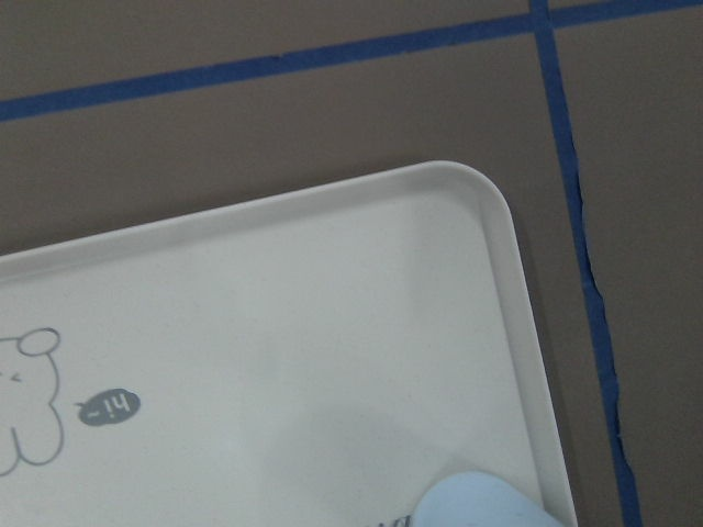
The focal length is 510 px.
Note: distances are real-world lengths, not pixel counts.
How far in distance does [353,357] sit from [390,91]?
13.1 centimetres

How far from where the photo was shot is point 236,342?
0.803 ft

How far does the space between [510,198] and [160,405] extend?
19.8 cm

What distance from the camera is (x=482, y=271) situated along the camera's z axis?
25.4 centimetres

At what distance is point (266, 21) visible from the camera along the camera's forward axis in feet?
0.805

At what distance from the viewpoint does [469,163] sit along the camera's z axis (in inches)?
9.99

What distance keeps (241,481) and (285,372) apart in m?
0.056

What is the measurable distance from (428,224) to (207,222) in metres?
0.106

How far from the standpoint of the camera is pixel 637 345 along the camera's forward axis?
0.263m

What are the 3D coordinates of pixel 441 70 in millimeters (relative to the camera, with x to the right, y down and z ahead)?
(44, -97, 252)

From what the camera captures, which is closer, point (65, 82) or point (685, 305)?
point (65, 82)

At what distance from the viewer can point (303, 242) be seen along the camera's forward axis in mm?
247

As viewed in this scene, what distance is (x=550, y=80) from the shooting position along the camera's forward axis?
0.257 m

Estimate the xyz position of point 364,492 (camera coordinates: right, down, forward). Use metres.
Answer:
(0.006, 0.111, 0.251)

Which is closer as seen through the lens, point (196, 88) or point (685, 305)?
point (196, 88)

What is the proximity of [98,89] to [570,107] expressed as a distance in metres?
0.230

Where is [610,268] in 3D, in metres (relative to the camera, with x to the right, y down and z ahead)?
(0.132, 0.001, 0.260)

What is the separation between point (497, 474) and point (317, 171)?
0.574 feet

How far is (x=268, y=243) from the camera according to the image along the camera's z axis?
0.804 feet

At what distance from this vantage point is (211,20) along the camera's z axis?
0.799ft
